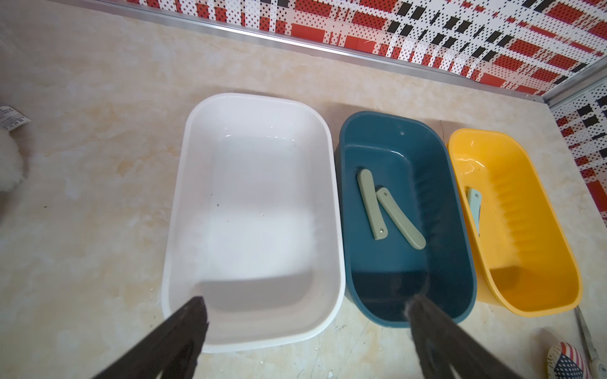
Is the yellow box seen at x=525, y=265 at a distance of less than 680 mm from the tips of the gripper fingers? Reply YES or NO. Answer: YES
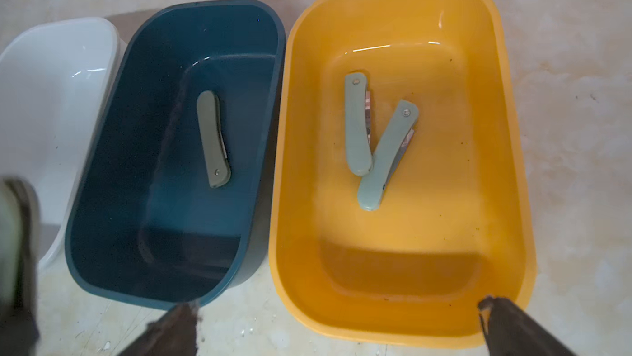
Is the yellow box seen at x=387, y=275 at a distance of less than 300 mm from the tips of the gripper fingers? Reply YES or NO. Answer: YES
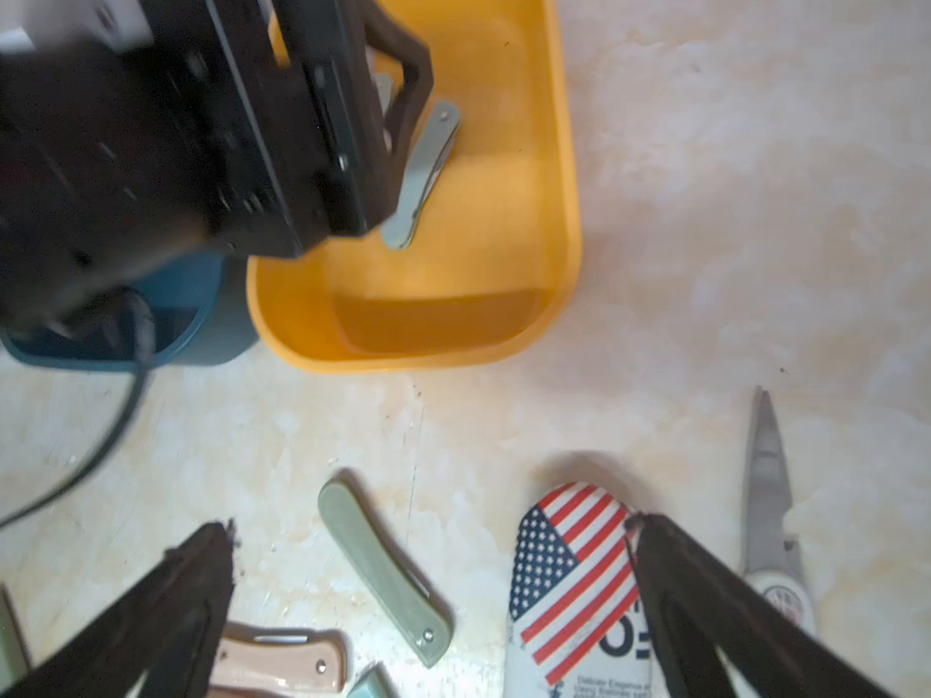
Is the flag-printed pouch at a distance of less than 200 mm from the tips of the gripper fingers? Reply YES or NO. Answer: YES
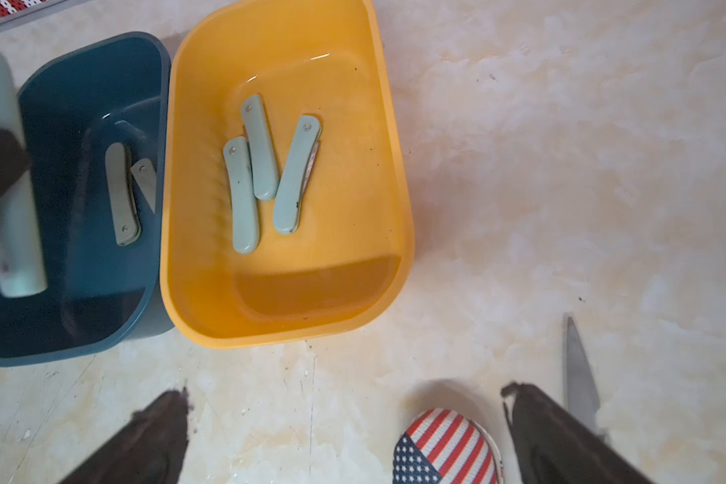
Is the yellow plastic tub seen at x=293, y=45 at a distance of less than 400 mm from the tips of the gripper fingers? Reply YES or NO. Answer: YES
